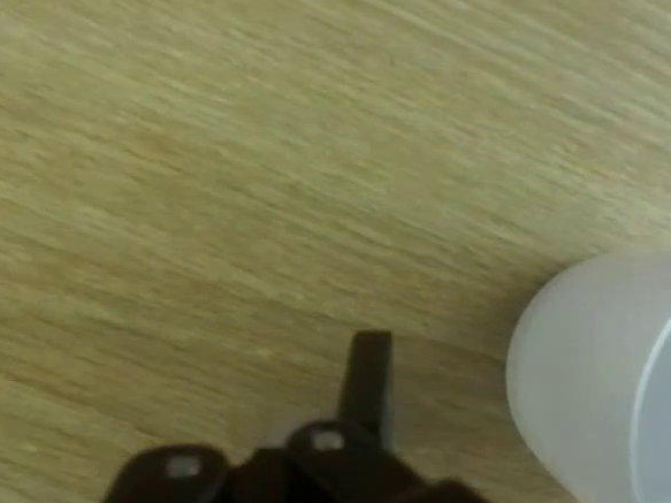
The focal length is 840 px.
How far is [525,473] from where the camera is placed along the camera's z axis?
8.36 inches

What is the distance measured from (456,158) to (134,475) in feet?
0.411

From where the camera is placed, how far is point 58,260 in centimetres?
20.3

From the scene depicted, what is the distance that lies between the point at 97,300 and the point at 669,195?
146mm

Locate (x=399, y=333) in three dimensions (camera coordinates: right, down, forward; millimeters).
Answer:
(16, 20, 210)

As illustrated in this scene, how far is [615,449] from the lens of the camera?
13.4 cm

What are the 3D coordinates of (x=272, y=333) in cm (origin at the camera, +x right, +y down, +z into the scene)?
(-1.5, 2.0, 20.7)

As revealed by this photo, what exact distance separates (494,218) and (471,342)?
0.032 meters

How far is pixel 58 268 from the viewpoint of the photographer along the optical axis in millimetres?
203

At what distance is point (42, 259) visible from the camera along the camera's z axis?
0.203 metres

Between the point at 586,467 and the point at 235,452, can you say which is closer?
the point at 586,467

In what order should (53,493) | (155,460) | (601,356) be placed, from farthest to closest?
(53,493) > (601,356) > (155,460)

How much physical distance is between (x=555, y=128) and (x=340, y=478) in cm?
13.3

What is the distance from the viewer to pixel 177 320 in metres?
0.205

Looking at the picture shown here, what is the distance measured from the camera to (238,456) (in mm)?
206

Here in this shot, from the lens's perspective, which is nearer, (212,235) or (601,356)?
(601,356)

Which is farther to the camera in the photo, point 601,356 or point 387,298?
point 387,298

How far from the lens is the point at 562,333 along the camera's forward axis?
175 millimetres

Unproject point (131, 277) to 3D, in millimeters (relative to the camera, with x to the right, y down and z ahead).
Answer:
(-46, 6, 204)

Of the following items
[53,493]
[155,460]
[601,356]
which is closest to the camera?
[155,460]

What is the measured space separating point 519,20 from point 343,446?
0.137 m

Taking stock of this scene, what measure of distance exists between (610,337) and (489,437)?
0.232 ft

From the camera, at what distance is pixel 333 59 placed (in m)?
0.209
